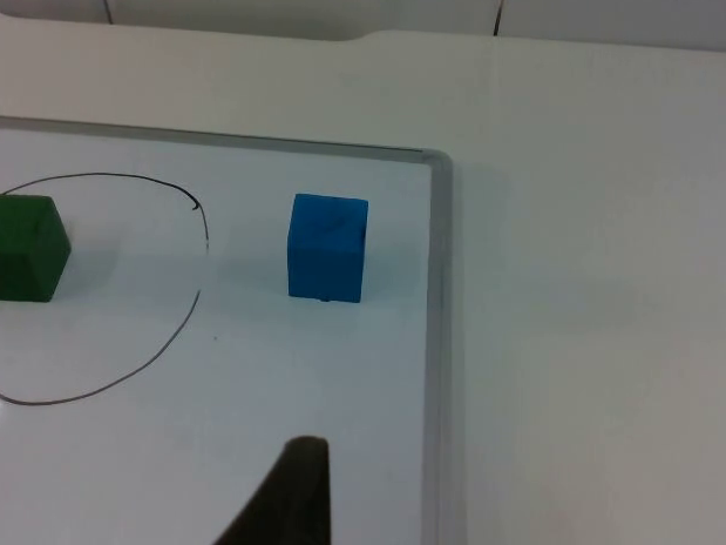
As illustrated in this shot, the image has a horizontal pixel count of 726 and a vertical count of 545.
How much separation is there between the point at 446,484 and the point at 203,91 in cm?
41.9

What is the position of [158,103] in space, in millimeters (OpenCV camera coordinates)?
(-177, -146, 629)

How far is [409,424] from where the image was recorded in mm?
418

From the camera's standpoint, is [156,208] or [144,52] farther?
[144,52]

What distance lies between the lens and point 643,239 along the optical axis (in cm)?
53.4

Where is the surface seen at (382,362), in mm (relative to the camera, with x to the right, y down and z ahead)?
(13, 57, 447)

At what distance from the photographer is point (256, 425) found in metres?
0.414

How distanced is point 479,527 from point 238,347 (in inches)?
7.13

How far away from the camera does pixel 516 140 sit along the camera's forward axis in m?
0.611

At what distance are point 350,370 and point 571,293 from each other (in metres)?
0.168

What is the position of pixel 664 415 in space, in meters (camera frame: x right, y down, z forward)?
(0.181, 0.086, 0.432)

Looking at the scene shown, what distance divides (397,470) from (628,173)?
1.086 feet

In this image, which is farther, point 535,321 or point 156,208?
point 156,208

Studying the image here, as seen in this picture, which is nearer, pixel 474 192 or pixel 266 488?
pixel 266 488

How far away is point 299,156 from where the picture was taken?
0.582m

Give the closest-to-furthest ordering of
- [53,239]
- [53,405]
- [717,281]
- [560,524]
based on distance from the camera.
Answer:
[560,524] → [53,405] → [53,239] → [717,281]

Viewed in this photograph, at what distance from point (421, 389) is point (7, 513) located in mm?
237

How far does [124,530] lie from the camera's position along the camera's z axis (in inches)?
14.58

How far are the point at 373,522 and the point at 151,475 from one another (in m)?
0.124

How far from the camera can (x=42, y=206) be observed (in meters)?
0.460

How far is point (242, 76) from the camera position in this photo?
66.2cm

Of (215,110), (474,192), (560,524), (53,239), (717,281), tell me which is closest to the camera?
(560,524)

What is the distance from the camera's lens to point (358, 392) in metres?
0.431
